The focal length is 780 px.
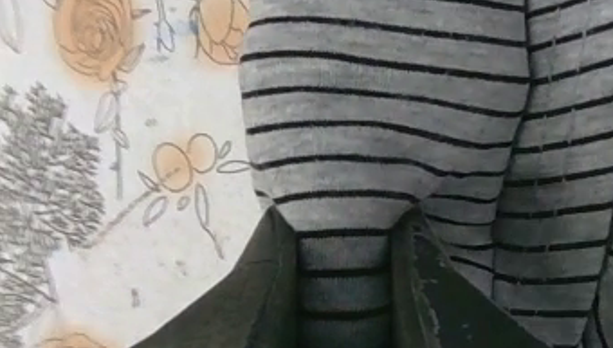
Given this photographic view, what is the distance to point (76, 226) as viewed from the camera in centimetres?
21.9

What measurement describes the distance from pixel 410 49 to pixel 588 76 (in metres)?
0.031

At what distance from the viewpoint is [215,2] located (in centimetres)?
18.7

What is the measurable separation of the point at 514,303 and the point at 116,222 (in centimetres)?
11.6

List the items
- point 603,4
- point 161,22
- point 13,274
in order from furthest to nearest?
point 13,274 > point 161,22 > point 603,4

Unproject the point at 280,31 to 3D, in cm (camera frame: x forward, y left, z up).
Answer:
(13.0, 0.4, 2.4)

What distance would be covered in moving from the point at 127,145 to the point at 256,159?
85 millimetres

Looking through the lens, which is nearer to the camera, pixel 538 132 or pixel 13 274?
pixel 538 132

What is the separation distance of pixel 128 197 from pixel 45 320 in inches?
1.97

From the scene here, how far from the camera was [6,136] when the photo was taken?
0.737 feet

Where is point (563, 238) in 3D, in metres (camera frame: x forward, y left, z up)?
(0.132, -0.044, -0.011)

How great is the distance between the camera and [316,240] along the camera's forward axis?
0.419ft

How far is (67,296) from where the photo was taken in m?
0.225

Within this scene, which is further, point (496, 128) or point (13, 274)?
point (13, 274)

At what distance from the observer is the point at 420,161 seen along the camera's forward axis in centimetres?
12.9

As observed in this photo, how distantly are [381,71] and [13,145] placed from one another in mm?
135

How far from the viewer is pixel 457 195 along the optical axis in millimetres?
132

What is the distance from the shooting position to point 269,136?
0.130 m

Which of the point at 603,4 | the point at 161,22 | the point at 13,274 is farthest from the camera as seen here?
the point at 13,274

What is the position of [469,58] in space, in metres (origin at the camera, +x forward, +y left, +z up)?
(0.128, -0.027, 0.019)

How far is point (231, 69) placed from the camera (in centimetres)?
18.8

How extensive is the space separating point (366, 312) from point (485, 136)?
0.116 ft
